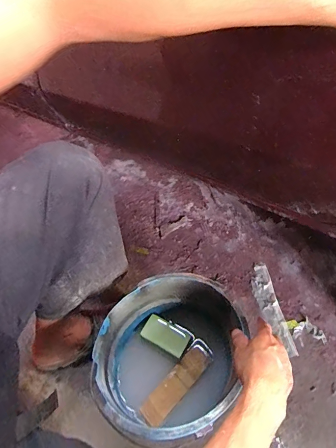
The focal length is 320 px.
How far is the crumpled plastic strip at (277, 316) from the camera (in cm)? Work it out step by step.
Opposite edges: (255, 264), (290, 358)
Real span: about 27.4 cm
Span in pixels = sqrt((290 - 255)^2 + (358 - 264)^2) = 100 px
Depth = focal length * real span / span in pixels = 320 * 27.4 / 100 = 87.7 cm
